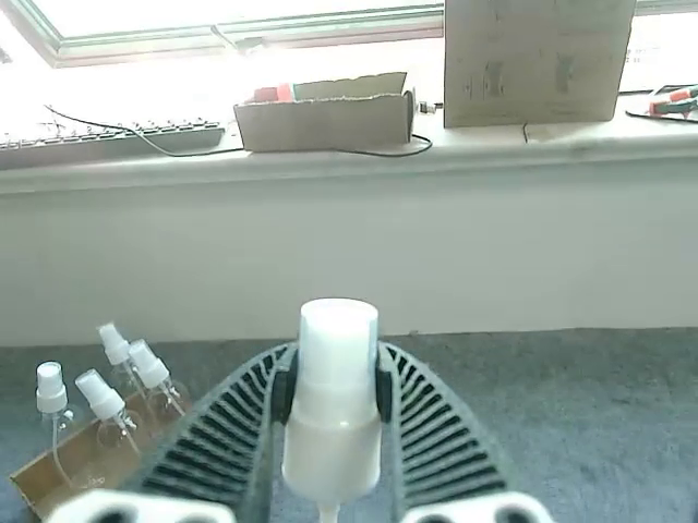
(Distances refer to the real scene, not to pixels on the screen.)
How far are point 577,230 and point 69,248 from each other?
0.625 m

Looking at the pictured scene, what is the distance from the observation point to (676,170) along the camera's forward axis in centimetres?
51.3

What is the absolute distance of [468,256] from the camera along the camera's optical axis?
1.929ft

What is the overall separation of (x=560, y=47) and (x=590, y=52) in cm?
3.0

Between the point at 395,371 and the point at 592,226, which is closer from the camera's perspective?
the point at 395,371

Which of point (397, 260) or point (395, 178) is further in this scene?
point (397, 260)

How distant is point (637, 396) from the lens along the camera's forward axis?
1.705 ft

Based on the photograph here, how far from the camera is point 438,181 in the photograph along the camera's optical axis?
54.4cm

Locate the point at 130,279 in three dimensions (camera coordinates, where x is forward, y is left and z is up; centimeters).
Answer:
(64.8, 30.4, -2.3)

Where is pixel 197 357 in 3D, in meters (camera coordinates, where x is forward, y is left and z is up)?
(0.652, 0.216, -0.127)

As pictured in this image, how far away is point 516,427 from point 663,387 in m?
0.171

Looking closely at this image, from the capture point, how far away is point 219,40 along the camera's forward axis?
89.0cm

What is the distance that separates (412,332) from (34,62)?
3.105 ft

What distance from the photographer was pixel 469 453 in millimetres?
89

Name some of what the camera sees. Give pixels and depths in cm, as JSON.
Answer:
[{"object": "white wall", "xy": [349, 251], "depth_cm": 59.8}, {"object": "box", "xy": [44, 481], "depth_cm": 46.9}]

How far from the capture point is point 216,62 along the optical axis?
0.938m

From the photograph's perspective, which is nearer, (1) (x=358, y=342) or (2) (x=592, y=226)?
(1) (x=358, y=342)

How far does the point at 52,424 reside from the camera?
0.439m
